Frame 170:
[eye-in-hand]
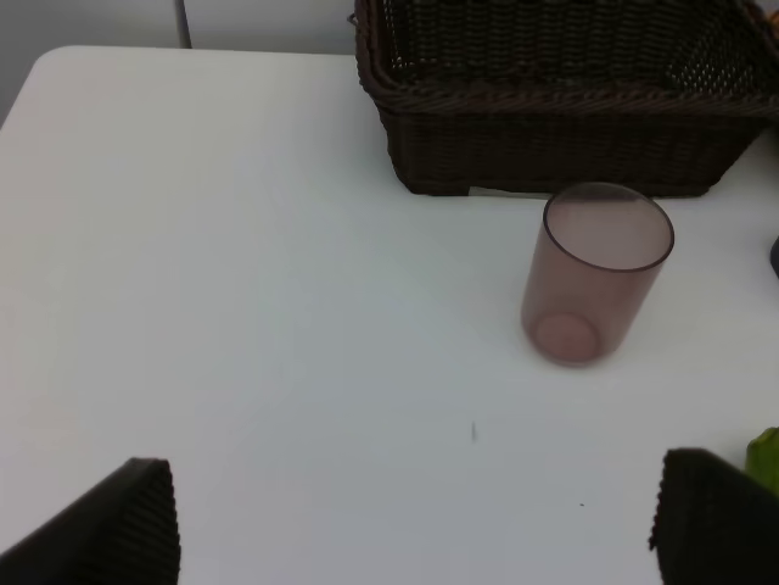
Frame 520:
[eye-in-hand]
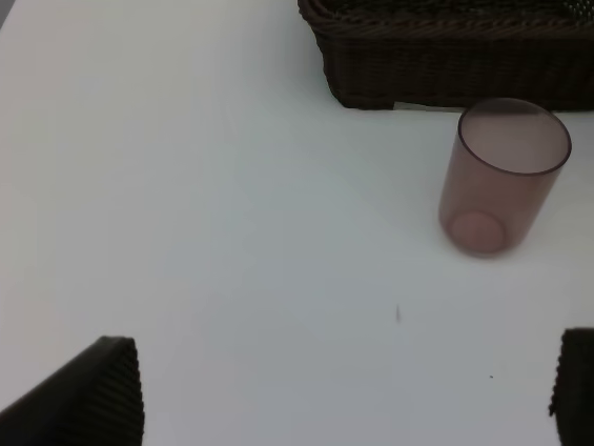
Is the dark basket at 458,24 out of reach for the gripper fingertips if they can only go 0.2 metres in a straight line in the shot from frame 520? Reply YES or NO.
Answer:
YES
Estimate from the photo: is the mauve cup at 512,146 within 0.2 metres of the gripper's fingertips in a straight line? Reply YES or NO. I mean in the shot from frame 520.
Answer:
NO
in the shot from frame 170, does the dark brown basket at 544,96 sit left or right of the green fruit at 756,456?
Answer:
left
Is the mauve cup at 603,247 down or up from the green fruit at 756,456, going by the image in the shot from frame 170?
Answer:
up
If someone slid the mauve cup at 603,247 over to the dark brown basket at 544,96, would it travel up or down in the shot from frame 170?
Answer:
up
